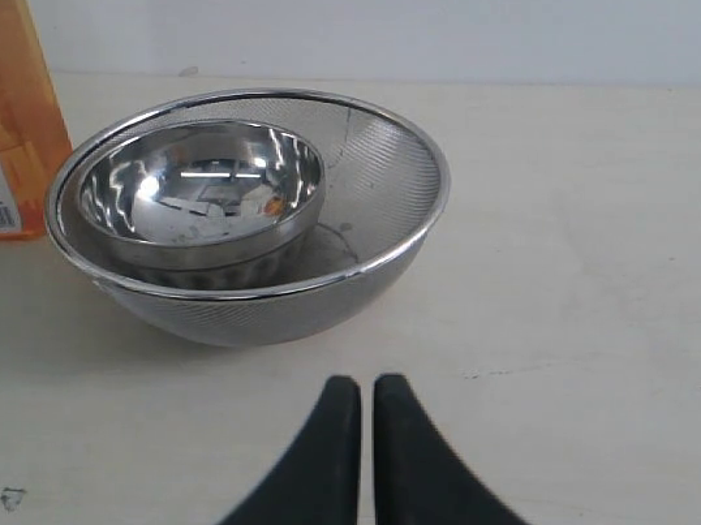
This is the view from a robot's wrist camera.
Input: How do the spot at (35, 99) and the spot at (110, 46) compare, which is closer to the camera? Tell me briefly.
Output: the spot at (35, 99)
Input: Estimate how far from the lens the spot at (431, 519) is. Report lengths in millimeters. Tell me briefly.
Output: Roughly 72 millimetres from the viewpoint.
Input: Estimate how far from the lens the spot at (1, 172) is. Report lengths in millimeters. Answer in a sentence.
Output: It's about 419 millimetres away.
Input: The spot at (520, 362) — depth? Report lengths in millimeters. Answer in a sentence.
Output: I'd say 351 millimetres.
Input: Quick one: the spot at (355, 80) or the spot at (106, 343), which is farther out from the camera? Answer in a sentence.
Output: The spot at (355, 80), it's more distant.
